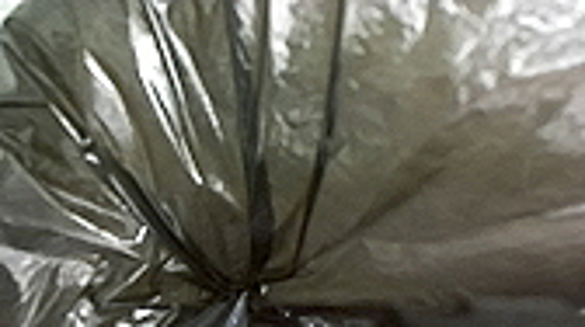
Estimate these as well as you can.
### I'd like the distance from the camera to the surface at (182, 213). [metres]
0.124 m, roughly.

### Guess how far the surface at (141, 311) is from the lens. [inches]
Around 5.0 in.

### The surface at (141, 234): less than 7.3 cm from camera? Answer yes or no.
No

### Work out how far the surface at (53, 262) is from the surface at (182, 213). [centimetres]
I get 5.7 cm.

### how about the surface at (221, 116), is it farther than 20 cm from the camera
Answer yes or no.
No

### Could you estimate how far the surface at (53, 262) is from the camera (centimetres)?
12.7 cm from the camera.

